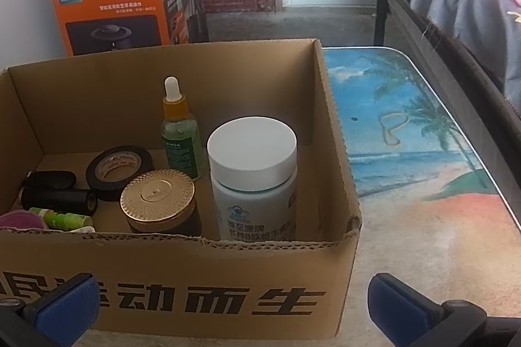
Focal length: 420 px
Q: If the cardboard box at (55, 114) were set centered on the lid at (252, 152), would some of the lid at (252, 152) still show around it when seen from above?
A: no
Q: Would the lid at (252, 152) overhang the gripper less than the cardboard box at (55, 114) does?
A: yes
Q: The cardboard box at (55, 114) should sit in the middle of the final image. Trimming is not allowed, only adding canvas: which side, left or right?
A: left
